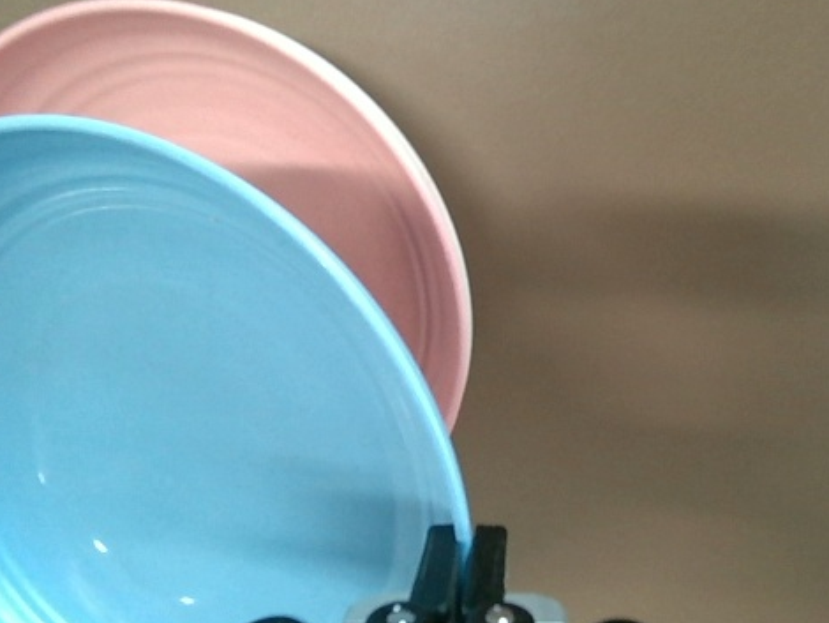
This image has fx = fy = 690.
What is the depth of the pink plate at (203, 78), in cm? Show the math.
Physical span: about 16.0 cm
Edge pixels: (20, 23), (466, 289)
Span in the image = sqrt((466 - 20)^2 + (289 - 23)^2) = 519 px
Distance from the camera = focal length * physical span / span in the image = 690 * 16.0 / 519 = 21.3 cm
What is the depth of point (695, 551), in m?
0.28
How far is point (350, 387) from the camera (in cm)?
16.7
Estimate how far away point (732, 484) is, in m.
0.27
